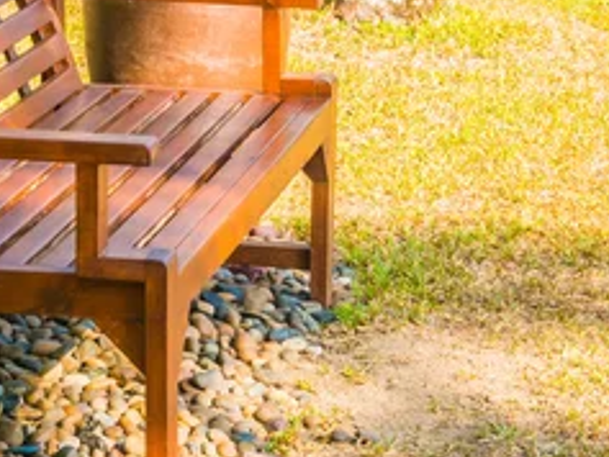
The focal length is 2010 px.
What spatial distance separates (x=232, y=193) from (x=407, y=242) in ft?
5.35

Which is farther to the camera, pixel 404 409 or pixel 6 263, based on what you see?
pixel 404 409

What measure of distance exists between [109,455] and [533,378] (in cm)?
116

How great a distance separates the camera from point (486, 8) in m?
9.37

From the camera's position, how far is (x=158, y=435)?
13.2 ft

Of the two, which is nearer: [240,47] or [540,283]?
[540,283]

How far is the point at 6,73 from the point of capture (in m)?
5.05

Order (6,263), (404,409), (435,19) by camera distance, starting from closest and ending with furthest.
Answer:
1. (6,263)
2. (404,409)
3. (435,19)

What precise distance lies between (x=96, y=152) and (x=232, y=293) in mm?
1808

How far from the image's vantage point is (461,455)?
4.63 m

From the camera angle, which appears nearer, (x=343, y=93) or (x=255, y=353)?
(x=255, y=353)

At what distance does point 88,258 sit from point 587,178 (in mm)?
3184

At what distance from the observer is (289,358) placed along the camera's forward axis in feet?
17.2

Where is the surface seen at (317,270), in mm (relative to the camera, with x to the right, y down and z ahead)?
(35, 117, 5552)

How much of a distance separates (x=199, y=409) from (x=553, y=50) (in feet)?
13.8

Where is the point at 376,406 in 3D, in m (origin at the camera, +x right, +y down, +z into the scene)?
(0.18, 0.44, 4.91)

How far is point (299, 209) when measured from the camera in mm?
6438

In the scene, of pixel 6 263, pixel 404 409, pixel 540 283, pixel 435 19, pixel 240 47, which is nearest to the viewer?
pixel 6 263

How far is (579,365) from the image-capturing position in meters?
5.16

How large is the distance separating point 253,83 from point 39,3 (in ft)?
5.46

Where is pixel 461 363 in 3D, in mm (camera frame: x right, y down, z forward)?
(403, 347, 5182)

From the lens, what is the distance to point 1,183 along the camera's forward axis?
15.1 feet

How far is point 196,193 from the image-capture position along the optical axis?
452cm
